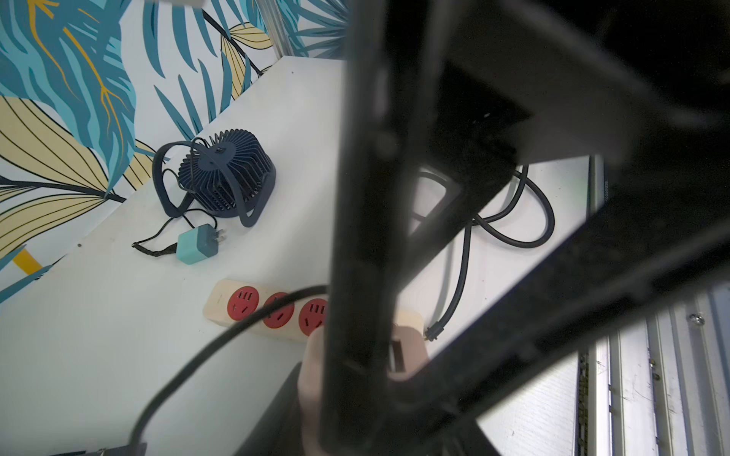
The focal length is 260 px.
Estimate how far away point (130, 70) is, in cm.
45.9
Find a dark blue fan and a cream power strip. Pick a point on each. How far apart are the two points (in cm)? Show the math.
Dark blue fan: pixel (226, 173), depth ~ 36.3 cm
Cream power strip: pixel (237, 298), depth ~ 29.5 cm
Gap across the image ~ 15.6 cm
Depth gap = 36.3 - 29.5 = 6.8 cm
Straight-line distance = sqrt(gap across the image**2 + depth gap**2) = sqrt(15.6**2 + 6.8**2) = 17.0 cm
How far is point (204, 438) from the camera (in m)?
0.251
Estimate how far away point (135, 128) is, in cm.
48.5
